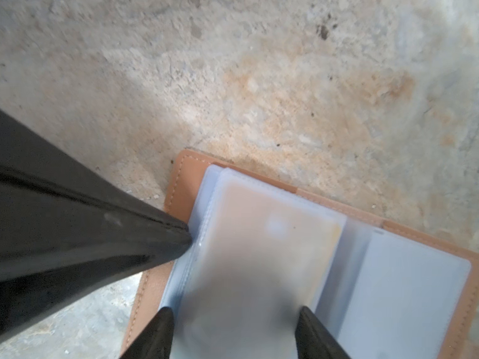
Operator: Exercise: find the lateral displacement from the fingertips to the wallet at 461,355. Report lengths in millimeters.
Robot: 124 to the right
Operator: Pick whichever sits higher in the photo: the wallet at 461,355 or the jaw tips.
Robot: the jaw tips
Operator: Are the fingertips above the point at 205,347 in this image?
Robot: yes
